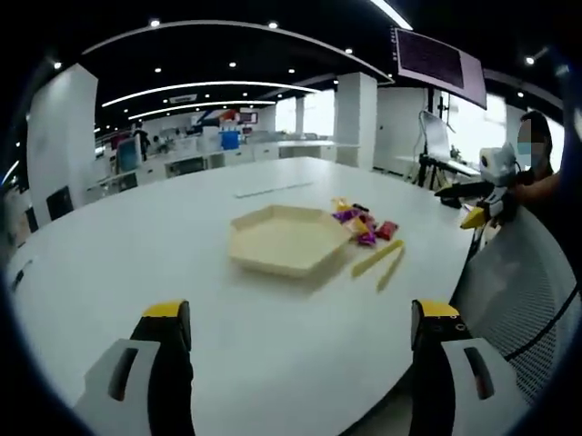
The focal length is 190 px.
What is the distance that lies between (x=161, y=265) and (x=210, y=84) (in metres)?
6.13

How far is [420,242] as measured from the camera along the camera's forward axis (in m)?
0.35

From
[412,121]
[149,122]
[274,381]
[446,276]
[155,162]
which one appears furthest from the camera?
[149,122]

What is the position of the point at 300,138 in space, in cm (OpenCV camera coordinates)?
(3.9, -202.1, 445.1)

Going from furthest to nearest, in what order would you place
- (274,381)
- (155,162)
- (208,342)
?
1. (155,162)
2. (208,342)
3. (274,381)

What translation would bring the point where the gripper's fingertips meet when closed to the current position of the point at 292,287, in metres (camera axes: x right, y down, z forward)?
(-0.006, 0.041, 0.127)

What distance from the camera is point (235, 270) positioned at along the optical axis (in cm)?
28.0

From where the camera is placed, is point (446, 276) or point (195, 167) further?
point (195, 167)

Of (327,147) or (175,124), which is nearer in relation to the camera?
(327,147)

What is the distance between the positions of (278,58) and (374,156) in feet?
11.76

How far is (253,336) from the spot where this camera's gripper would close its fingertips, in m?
0.10

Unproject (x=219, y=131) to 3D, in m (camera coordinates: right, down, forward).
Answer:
(-1.070, -1.204, 2.241)

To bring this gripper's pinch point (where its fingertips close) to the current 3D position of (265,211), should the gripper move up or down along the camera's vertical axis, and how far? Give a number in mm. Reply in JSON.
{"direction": "up", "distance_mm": 70}

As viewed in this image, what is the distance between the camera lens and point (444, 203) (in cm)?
57.2

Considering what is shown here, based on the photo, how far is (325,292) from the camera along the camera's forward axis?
0.800 feet

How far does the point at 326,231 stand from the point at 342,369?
0.26 metres

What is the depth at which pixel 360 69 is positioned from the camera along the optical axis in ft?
11.42

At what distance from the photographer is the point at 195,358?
14.0 centimetres

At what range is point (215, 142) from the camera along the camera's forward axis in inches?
88.98

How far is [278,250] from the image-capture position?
0.32 metres

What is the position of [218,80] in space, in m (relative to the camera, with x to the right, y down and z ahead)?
(-2.237, -3.908, 3.960)

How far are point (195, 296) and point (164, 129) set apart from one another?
7.19 meters

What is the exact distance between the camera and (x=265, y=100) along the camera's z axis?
18.004ft

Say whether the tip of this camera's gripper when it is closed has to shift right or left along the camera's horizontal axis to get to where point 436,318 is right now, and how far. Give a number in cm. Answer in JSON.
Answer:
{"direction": "right", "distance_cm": 7.6}

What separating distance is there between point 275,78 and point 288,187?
18.194ft

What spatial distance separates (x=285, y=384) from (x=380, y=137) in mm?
5504

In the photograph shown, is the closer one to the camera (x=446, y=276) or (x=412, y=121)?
(x=446, y=276)
